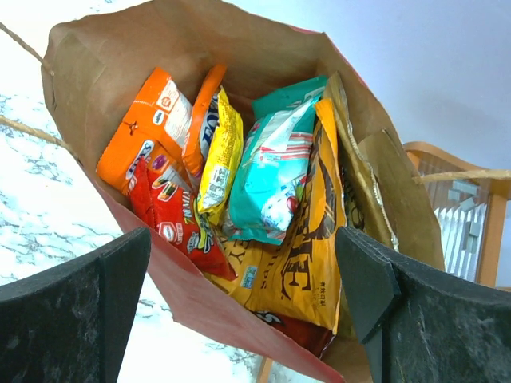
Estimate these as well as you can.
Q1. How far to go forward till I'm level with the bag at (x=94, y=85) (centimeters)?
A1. ~16.5 cm

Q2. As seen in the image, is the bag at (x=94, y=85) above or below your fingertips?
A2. above

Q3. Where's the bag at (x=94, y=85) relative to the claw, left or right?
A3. left

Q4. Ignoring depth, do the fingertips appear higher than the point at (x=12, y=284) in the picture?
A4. yes

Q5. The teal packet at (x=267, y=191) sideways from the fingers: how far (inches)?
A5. right 0.7 in

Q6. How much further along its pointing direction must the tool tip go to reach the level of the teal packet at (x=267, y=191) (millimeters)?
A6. ~91 mm

